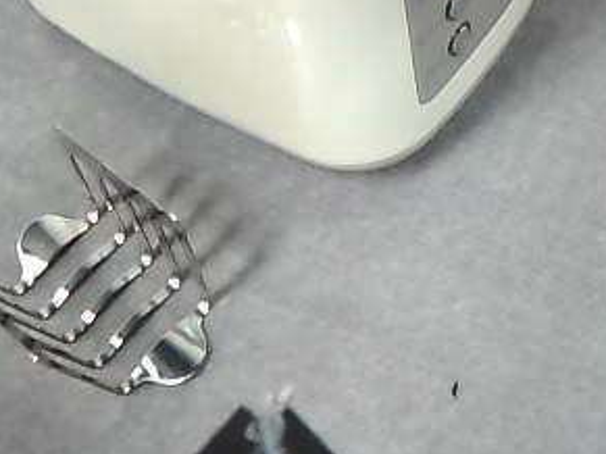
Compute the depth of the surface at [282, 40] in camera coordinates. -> 13.0 inches.
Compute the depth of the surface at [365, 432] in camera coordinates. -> 14.5 inches.
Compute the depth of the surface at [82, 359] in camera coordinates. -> 15.8 inches.
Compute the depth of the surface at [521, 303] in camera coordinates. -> 15.0 inches.
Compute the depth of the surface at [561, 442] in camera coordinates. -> 13.9 inches.
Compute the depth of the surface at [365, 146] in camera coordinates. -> 15.1 inches.
